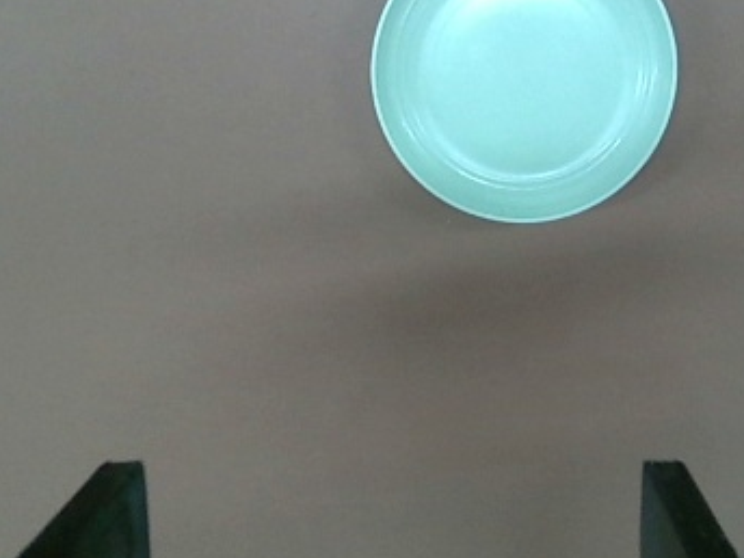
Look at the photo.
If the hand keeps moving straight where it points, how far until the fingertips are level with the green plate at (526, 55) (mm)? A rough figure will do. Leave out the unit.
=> 403
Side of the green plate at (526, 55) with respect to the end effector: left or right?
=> right
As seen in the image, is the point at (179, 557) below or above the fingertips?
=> below
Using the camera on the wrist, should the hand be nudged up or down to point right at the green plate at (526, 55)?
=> up
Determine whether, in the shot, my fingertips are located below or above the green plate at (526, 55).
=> below
